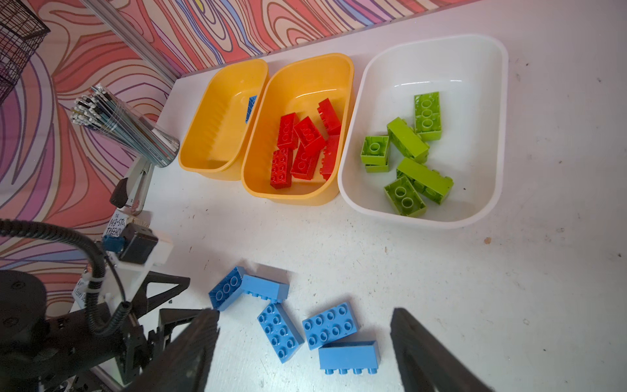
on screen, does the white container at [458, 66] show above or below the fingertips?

above

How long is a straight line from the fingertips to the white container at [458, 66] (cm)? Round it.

38 centimetres

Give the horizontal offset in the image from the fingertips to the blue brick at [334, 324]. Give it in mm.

right 42 millimetres

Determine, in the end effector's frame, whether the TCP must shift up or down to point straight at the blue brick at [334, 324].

down

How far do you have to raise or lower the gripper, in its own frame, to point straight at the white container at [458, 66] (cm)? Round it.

up 10 centimetres

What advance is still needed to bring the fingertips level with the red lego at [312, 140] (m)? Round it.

0.27 metres

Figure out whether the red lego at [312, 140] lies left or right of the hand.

right

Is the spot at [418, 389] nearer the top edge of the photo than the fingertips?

no

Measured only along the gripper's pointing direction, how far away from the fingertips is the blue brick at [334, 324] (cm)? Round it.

11 centimetres

